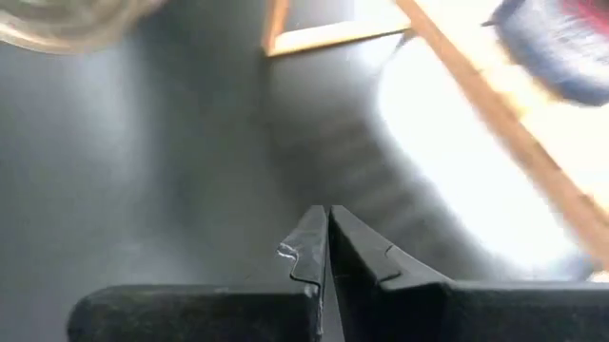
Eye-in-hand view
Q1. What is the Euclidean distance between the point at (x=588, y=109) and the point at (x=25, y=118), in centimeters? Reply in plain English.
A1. A straight line from the point at (x=588, y=109) to the point at (x=25, y=118) would be 37.8 cm long.

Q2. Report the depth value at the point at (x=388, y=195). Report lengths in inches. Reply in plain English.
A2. The depth of the point at (x=388, y=195) is 11.9 in.

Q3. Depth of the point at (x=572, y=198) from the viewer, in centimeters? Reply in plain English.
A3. The range from the camera to the point at (x=572, y=198) is 12.7 cm.

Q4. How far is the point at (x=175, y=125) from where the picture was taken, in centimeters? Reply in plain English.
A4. In this image, the depth of the point at (x=175, y=125) is roughly 28.0 cm.

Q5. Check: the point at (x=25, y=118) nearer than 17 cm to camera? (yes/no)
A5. No

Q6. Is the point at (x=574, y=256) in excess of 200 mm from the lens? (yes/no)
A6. Yes

